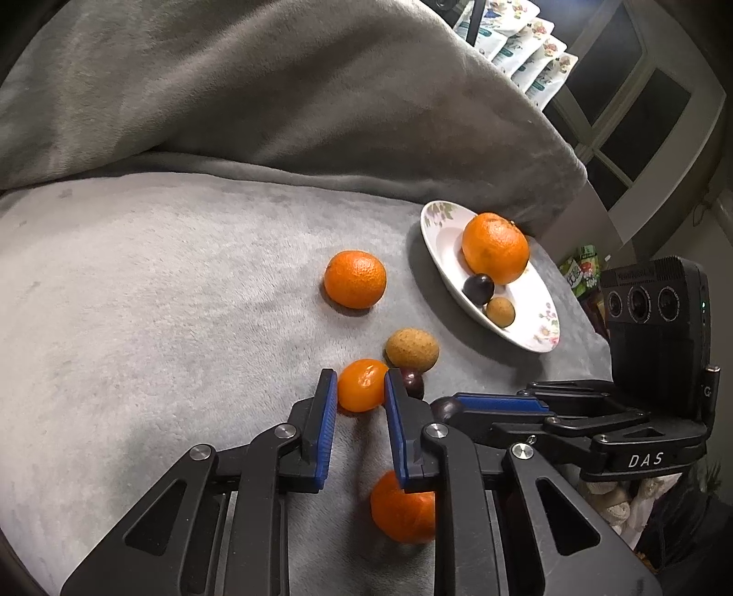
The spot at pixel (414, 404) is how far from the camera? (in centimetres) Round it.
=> It's about 10 centimetres away.
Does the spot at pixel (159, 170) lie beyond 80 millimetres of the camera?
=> yes
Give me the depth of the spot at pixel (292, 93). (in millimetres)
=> 172 millimetres, roughly.
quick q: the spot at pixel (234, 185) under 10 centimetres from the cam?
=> no
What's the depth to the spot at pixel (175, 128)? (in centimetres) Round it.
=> It's about 15 centimetres away.
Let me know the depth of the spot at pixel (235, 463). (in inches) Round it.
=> Around 3 inches.
